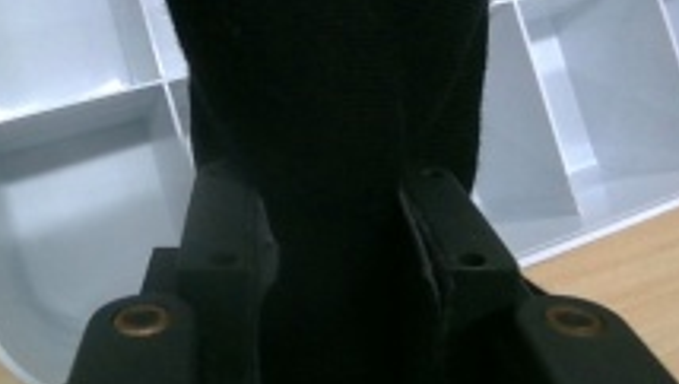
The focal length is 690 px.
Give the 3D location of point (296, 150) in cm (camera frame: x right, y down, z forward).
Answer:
(-0.6, -0.6, 9.4)

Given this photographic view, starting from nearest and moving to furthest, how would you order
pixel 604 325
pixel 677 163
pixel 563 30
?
1. pixel 604 325
2. pixel 677 163
3. pixel 563 30

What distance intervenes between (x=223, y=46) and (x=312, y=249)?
0.03 metres

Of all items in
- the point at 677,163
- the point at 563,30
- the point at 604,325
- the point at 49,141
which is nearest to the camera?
the point at 604,325

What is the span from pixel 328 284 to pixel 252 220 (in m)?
0.02

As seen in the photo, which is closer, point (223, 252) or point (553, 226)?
point (223, 252)

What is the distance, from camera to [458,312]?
0.262ft

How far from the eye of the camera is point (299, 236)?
9.7 cm

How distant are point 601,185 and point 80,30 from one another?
21.0 cm

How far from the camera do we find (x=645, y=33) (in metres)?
0.27

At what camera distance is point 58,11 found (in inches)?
9.07

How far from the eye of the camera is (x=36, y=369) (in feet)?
0.52

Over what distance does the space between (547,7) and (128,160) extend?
0.570ft

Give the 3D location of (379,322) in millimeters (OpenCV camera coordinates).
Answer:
(5, 18, 99)

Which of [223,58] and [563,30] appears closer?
[223,58]

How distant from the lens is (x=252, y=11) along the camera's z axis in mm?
86

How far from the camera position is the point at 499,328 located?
8.0 centimetres

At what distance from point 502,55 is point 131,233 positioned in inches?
5.71

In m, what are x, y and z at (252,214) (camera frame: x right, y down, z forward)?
(-0.011, 0.003, 0.088)

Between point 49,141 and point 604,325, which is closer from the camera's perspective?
point 604,325

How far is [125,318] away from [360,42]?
0.04 m

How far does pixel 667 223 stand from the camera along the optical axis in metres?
0.33

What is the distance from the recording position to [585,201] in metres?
0.26
